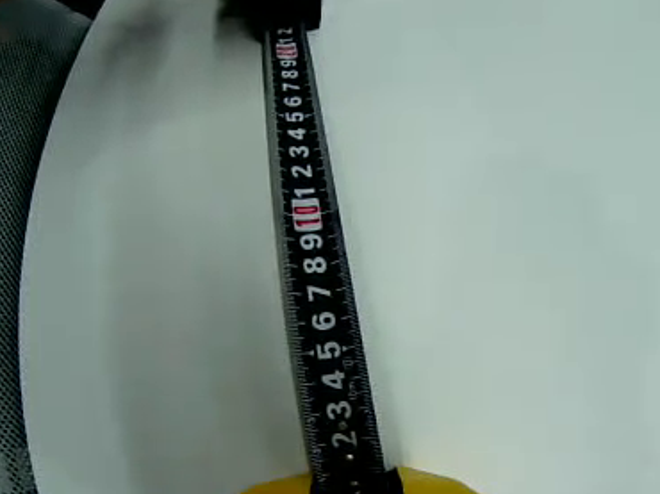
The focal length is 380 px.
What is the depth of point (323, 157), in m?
0.141
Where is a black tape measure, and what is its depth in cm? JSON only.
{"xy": [325, 343], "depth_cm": 12.1}
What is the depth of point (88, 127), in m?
0.174
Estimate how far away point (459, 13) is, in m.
0.176
